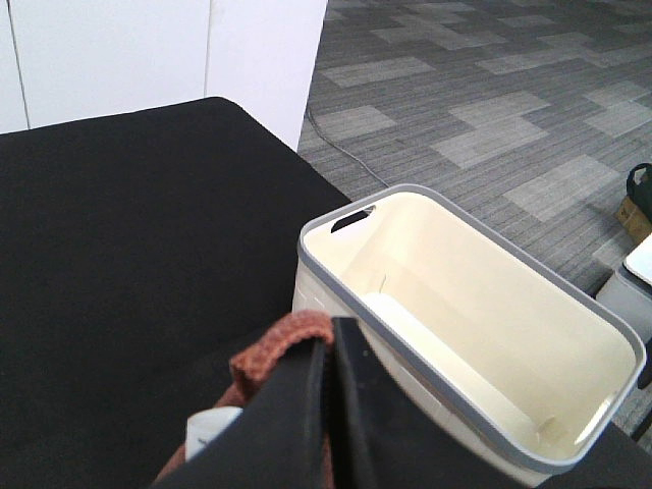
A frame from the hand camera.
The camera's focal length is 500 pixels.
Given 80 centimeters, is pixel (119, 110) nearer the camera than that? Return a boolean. false
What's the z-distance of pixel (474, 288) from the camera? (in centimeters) 69.7 centimeters
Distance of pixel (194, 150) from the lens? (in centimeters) 103.2 centimeters
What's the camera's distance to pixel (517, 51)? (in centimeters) 425.9 centimeters
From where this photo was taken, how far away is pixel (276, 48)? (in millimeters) 1337 millimeters
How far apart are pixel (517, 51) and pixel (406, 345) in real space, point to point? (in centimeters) 435.7 centimeters
